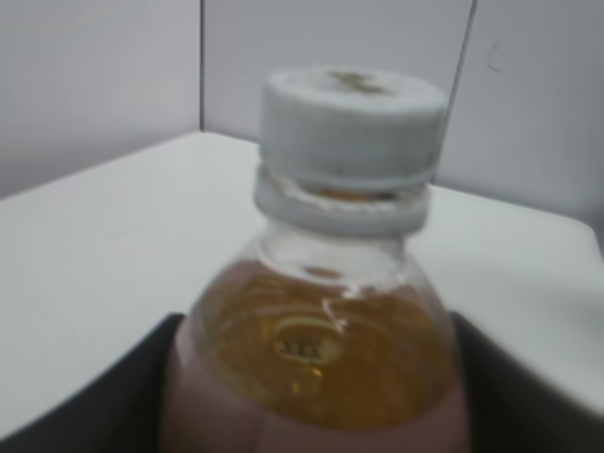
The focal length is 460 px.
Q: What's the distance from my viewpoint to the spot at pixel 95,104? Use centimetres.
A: 60.3
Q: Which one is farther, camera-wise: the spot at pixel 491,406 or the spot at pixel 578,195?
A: spot at pixel 578,195
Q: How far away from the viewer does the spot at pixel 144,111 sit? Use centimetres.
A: 67.3
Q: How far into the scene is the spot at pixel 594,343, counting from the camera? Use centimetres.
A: 34.2
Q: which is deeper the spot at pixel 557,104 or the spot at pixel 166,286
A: spot at pixel 557,104
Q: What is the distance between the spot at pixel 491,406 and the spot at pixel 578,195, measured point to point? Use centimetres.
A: 55.3
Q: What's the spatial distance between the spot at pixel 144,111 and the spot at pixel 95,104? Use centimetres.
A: 8.0
